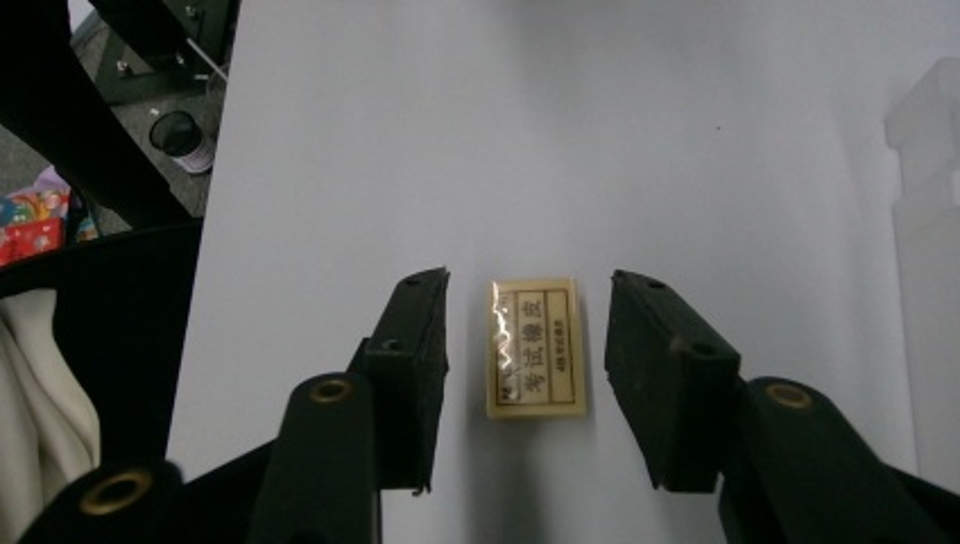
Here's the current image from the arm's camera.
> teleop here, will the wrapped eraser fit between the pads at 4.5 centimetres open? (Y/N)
Y.
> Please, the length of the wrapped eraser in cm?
3.2 centimetres.
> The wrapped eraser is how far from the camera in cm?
11.6 centimetres.
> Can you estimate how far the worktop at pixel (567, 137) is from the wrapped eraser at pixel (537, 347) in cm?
7.0 centimetres.
